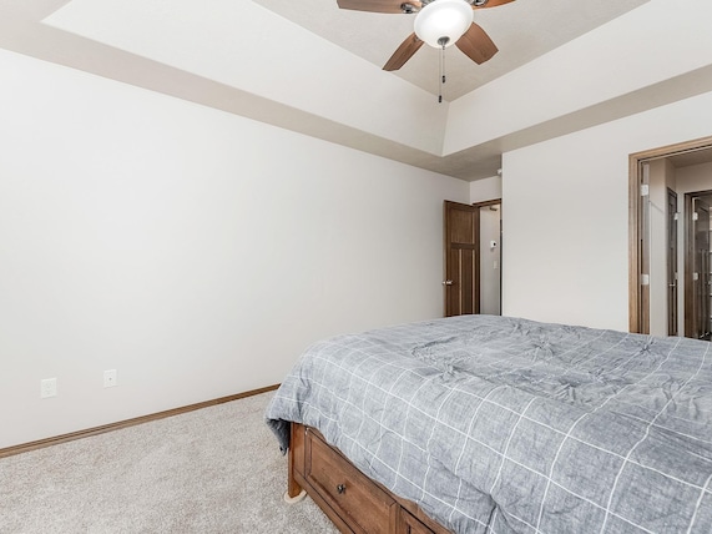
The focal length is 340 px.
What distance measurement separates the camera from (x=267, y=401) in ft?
9.54

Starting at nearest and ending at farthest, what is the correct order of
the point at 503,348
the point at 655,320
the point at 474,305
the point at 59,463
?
the point at 503,348 → the point at 59,463 → the point at 655,320 → the point at 474,305

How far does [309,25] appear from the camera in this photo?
2.47m

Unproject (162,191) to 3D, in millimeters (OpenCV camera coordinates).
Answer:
(-1480, -581, 2695)

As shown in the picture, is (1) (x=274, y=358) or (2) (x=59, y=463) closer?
(2) (x=59, y=463)

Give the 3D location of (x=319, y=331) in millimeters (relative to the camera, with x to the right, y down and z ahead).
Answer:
(-362, 663, 3528)

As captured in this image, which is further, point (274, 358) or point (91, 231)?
point (274, 358)

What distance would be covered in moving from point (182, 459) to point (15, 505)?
697mm

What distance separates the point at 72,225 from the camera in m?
2.38

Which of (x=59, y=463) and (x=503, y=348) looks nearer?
(x=503, y=348)

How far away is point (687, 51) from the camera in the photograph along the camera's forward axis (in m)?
2.14

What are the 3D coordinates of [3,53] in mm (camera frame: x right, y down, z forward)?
(-2162, -1315, 2198)

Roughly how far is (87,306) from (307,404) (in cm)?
191

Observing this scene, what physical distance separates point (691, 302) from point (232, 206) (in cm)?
576

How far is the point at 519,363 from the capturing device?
4.41 ft

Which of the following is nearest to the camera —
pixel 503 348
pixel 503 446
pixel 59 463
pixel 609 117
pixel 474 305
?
pixel 503 446

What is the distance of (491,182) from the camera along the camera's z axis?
4.75 metres

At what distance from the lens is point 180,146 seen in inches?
109

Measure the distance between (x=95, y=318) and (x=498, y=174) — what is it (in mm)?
4631

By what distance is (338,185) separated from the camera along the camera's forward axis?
3.67m

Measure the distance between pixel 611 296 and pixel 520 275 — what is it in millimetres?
877

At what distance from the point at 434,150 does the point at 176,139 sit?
8.41 feet

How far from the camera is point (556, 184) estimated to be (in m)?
3.37
